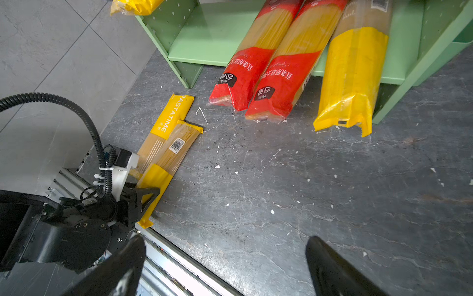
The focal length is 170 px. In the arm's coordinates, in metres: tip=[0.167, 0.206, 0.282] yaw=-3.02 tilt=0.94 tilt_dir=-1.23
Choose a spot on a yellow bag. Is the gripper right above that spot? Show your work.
Yellow bag: pixel (358, 44)
Where the gripper would land: (267, 236)
Offset right in the picture ≈ 0.167 m
Offset up in the picture ≈ 0.236 m
Picture right, in the arm's axes = (cos(yaw), sin(yaw)) = (cos(-3.02), sin(-3.02)) = (-0.993, -0.121)
Picture up, in the arm's axes = (-sin(yaw), cos(yaw)) = (0.121, -0.993)
Move = offset right × picture right + offset up × picture up = 0.167 × (-0.993, -0.121) + 0.236 × (0.121, -0.993) = (-0.137, -0.255) m
New position = tip + move = (0.167, 0.206) + (-0.137, -0.255) = (0.030, -0.049) m
Length of the move = √((-0.137)² + (-0.255)²) = 0.289 m
Lined up (within 0.02 m)? 0.289 ≥ 0.02, so no
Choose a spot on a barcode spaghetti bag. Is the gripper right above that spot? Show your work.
Barcode spaghetti bag: pixel (234, 89)
Where the gripper would land: (267, 236)
Offset right in the picture ≈ -0.022 m
Offset up in the picture ≈ 0.208 m
Picture right, in the arm's axes = (cos(yaw), sin(yaw)) = (cos(-3.02), sin(-3.02)) = (-0.993, -0.121)
Picture up, in the arm's axes = (-sin(yaw), cos(yaw)) = (0.121, -0.993)
Move = offset right × picture right + offset up × picture up = -0.022 × (-0.993, -0.121) + 0.208 × (0.121, -0.993) = (0.047, -0.204) m
New position = tip + move = (0.167, 0.206) + (0.047, -0.204) = (0.214, 0.002) m
Length of the move = √(0.047² + (-0.204)²) = 0.209 m
Lined up (within 0.02 m)? 0.209 ≥ 0.02, so no
